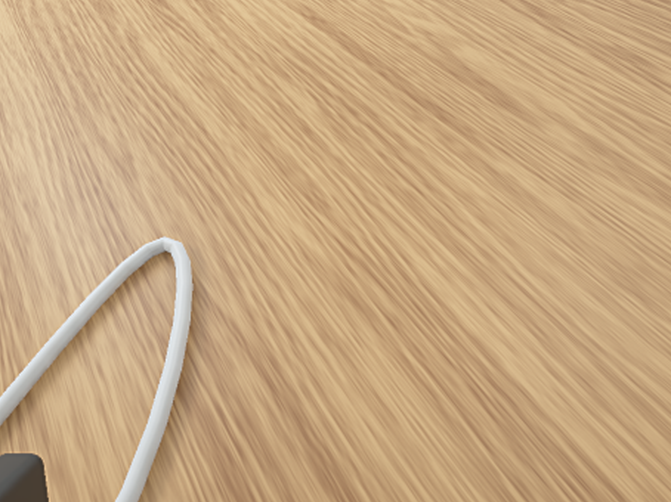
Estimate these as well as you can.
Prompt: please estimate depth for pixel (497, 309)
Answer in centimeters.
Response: 18.7

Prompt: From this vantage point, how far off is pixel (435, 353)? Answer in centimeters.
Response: 17.8

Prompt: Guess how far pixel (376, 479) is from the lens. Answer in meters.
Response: 0.153

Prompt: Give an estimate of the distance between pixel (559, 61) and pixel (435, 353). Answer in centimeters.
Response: 17.6

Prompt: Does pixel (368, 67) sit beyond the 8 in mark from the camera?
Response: yes

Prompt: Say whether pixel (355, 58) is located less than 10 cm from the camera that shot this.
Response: no

